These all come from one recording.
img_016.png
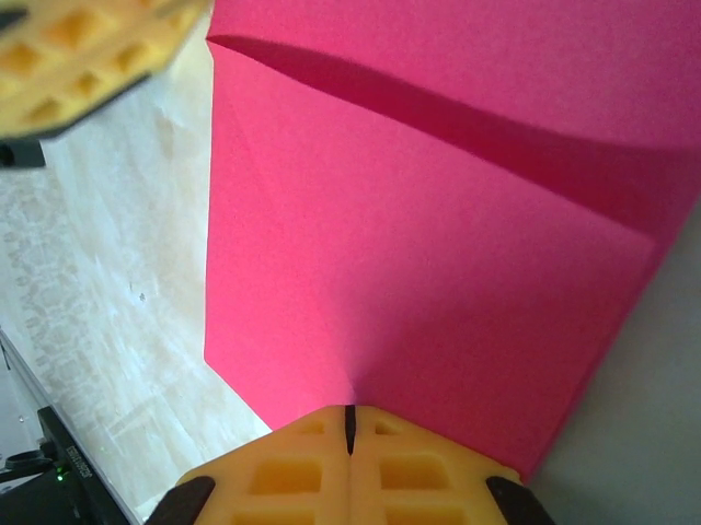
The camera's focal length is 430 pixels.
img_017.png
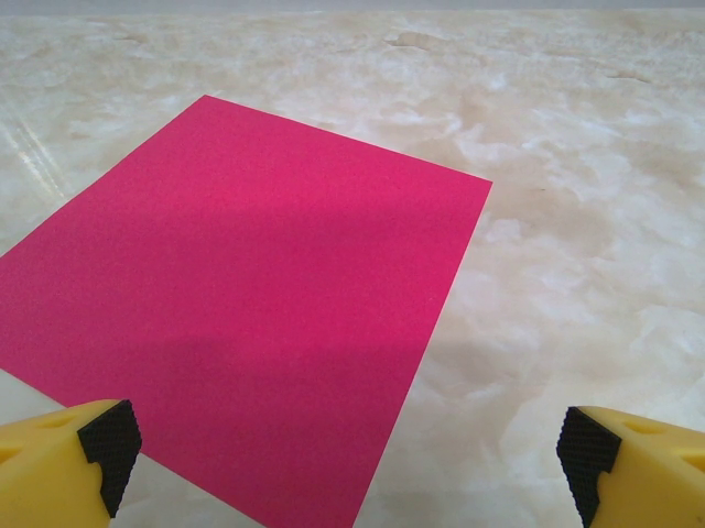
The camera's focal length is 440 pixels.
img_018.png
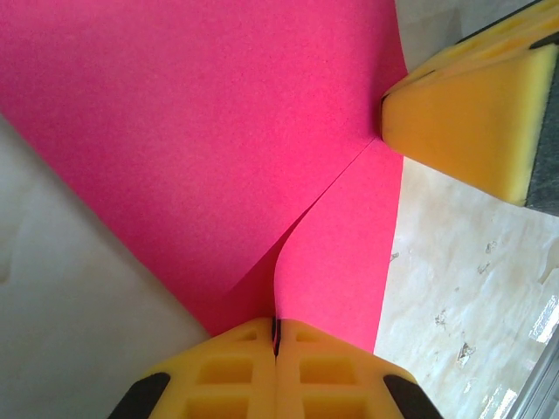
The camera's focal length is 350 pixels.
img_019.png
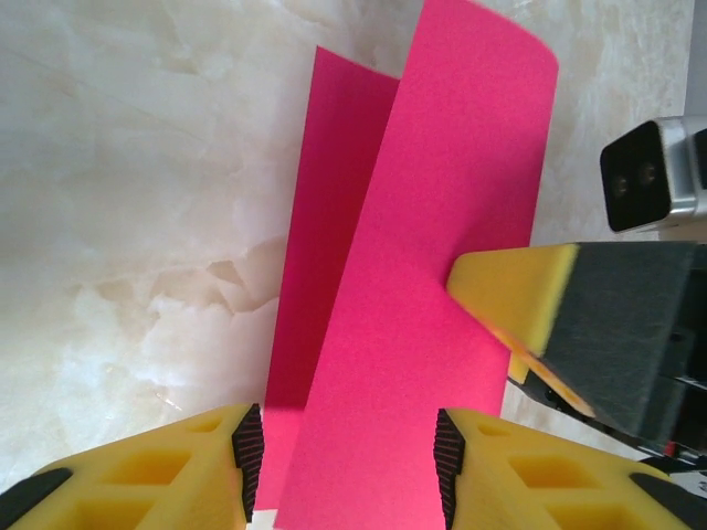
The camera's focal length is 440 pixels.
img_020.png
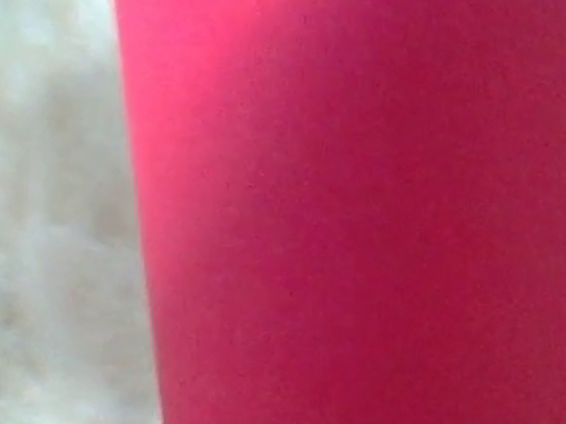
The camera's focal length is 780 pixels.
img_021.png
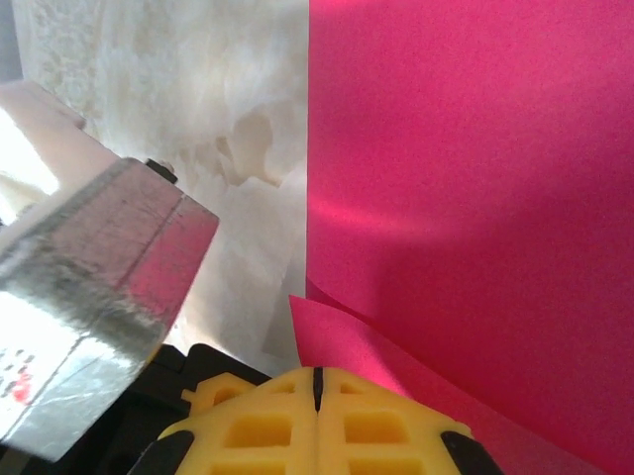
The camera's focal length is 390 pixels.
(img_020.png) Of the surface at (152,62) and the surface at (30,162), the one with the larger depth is the surface at (30,162).
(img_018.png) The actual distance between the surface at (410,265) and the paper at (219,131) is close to 0.091 m.
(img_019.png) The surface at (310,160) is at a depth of 0.178 m.
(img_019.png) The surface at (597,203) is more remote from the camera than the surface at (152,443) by 0.305 m.
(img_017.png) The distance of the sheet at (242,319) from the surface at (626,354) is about 0.155 m.
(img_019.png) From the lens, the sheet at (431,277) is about 0.154 m away.
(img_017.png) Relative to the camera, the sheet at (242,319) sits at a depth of 0.179 m.
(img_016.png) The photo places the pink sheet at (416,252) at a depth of 0.070 m.
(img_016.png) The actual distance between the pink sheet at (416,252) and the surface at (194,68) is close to 0.075 m.
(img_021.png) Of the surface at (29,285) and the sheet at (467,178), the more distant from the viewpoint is the sheet at (467,178).
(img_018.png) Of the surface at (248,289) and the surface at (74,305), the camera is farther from the surface at (248,289).
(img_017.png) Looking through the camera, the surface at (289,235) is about 0.208 m away.
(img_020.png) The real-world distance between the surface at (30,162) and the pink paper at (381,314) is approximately 0.248 m.
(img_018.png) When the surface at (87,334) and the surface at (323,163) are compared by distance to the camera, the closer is the surface at (87,334).
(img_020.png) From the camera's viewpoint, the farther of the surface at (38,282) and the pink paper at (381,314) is the surface at (38,282).
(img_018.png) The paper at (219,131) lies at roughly 0.076 m from the camera.
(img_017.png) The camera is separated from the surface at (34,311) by 0.180 m.
